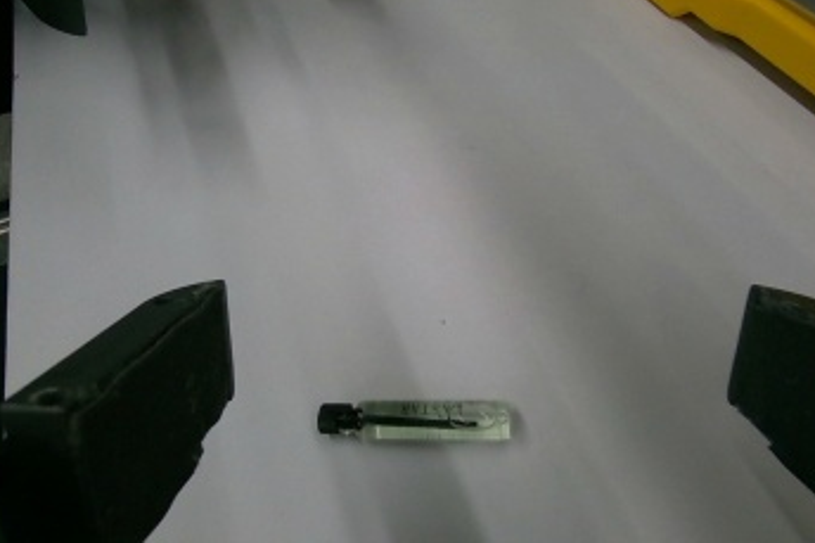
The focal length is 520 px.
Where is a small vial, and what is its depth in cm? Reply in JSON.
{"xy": [422, 420], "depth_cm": 14.0}
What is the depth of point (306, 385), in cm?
15.4
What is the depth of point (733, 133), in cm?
19.2
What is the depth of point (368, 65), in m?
0.234
